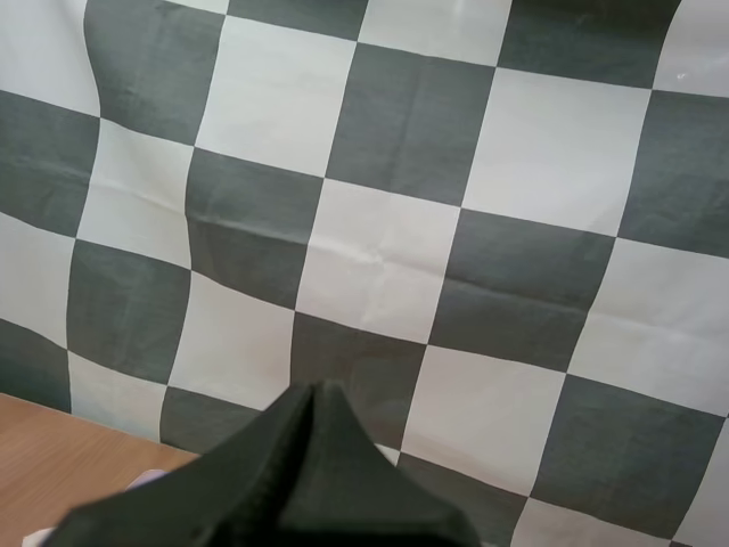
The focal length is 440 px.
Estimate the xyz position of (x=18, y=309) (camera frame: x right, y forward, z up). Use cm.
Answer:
(-47.4, 59.4, -4.3)

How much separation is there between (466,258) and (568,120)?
174mm

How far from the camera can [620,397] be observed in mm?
476

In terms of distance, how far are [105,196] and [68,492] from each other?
34.1cm

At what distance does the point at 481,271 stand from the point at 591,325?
131 mm

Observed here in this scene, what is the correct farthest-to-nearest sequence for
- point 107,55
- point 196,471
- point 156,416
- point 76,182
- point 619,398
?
1. point 156,416
2. point 76,182
3. point 107,55
4. point 619,398
5. point 196,471

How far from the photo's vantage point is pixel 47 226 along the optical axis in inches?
22.07

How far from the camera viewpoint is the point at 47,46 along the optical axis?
52.1 centimetres

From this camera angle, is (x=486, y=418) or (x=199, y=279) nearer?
(x=486, y=418)

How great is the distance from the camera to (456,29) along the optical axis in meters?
0.460

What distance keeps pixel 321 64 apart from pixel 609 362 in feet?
1.476

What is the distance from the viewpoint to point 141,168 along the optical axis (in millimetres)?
527

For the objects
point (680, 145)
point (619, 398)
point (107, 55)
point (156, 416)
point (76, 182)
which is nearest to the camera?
point (680, 145)

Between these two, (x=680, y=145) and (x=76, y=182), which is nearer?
(x=680, y=145)

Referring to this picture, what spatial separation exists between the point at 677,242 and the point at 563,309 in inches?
5.00

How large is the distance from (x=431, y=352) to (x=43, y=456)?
1.538ft

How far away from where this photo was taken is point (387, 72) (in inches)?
18.53

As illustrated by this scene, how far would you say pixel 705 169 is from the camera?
0.429 meters

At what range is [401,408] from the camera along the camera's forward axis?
0.527 meters

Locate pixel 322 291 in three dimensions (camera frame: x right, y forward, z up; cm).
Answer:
(-5.0, 50.5, -1.5)

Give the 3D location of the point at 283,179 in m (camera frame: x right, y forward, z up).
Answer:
(-0.094, 0.495, 0.111)

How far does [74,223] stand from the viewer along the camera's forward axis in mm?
555
